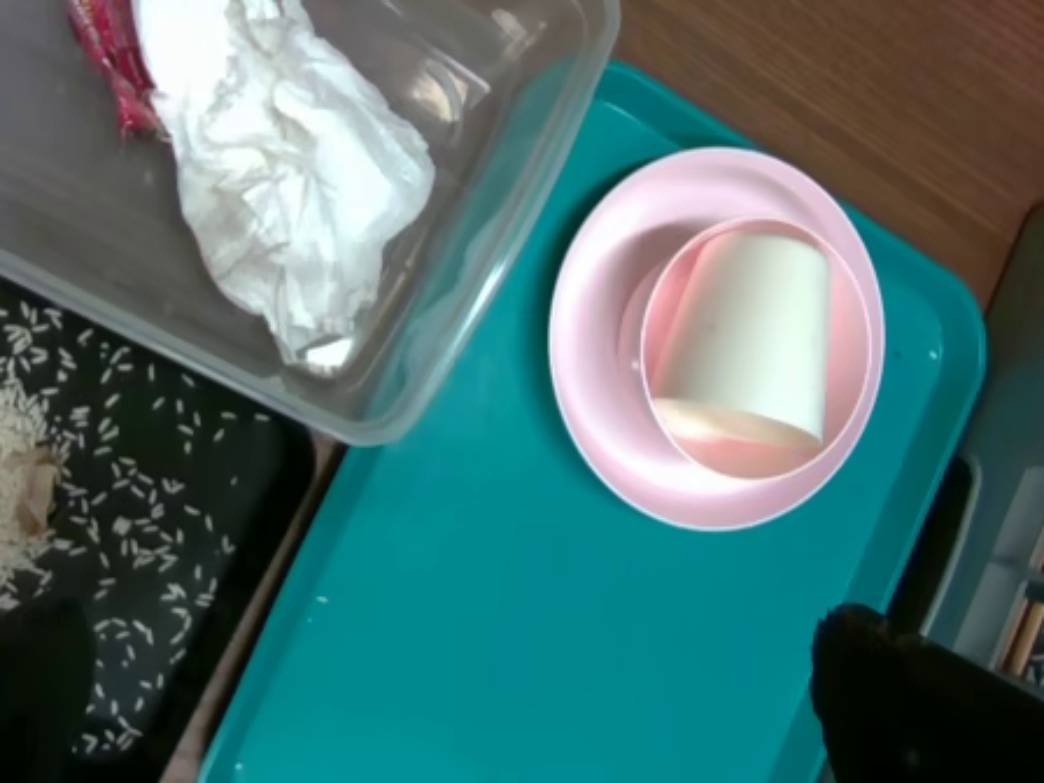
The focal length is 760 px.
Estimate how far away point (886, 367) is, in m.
0.42
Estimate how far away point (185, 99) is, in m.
0.28
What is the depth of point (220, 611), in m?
0.33
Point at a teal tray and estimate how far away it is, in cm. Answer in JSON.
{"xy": [518, 635], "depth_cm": 37.1}
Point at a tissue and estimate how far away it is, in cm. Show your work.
Location: (306, 166)
Edges: (185, 211), (353, 67)
Span in the image = √((353 − 185)² + (211 − 67)²) = 221 px
Actual span ≈ 8.6 cm
Depth = focal length × actual span / span in the image = 760 × 8.6 / 221 = 29.6 cm
